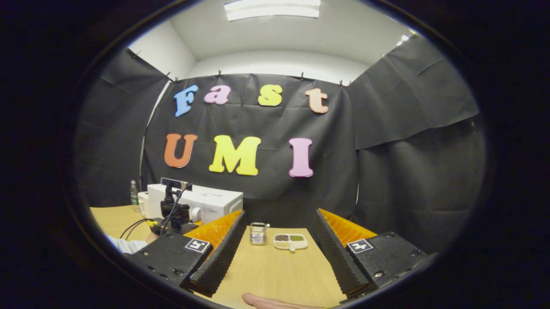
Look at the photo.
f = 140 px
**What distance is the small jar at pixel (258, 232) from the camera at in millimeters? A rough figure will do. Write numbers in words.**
five hundred fifty-six millimetres

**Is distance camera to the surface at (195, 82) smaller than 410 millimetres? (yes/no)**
no

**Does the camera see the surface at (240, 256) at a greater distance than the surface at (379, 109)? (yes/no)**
no

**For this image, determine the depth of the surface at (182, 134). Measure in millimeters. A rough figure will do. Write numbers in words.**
eight hundred ninety-eight millimetres

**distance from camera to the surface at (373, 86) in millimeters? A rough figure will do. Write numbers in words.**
seven hundred seventeen millimetres

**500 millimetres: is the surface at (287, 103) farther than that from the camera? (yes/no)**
yes

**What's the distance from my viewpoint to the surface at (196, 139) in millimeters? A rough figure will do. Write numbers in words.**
nine hundred eighteen millimetres

